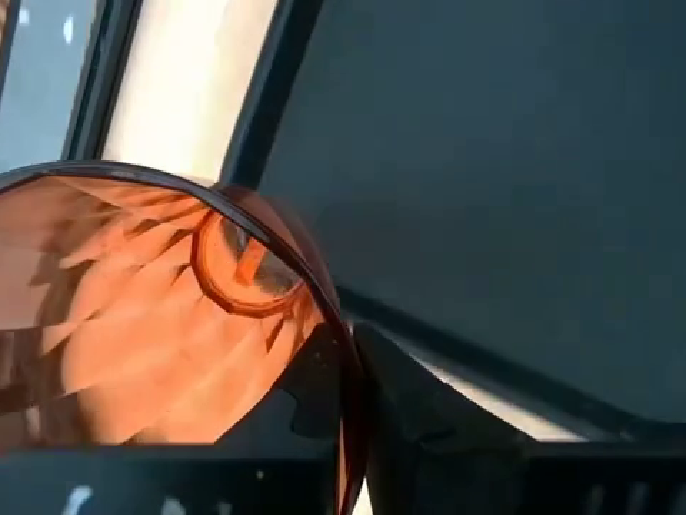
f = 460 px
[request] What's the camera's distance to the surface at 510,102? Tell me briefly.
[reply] Maybe 10.7 inches.
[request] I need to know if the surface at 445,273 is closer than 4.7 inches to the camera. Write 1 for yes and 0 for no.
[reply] 0
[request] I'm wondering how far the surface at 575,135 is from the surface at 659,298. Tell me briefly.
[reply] 4.0 inches
